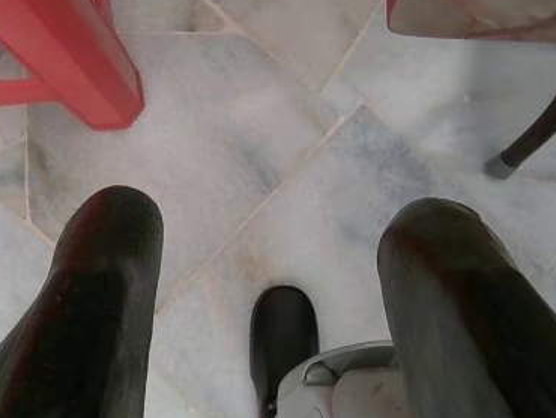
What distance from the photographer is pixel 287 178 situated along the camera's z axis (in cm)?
66.9

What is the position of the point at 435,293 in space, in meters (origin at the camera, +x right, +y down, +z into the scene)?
(0.021, 0.012, 0.085)

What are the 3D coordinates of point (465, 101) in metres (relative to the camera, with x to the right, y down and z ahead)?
(0.207, -0.119, 0.693)

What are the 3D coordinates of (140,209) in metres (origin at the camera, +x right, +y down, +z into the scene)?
(-0.023, 0.000, 0.099)

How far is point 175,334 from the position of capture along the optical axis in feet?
2.10

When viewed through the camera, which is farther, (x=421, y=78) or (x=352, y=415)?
(x=421, y=78)

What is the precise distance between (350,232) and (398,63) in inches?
7.77

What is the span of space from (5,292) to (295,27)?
433 mm

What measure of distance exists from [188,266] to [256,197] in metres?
0.10

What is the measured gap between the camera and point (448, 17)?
0.40 m

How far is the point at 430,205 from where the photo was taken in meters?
0.10

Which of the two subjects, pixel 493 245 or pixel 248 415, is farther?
pixel 248 415

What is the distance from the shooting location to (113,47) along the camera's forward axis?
0.56 m

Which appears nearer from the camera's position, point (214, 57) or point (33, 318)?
point (33, 318)

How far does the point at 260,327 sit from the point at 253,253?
0.08 meters

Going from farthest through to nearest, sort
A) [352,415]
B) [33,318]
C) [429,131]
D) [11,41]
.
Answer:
[429,131] → [11,41] → [352,415] → [33,318]

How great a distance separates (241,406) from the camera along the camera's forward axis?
638 millimetres

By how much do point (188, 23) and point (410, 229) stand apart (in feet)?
2.06

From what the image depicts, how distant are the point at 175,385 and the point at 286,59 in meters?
0.38

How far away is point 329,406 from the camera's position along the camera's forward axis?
0.28 meters

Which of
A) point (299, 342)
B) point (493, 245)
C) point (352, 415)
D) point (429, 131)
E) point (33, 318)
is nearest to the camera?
point (33, 318)

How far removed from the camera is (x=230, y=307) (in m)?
0.65

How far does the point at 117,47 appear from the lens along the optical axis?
576 mm
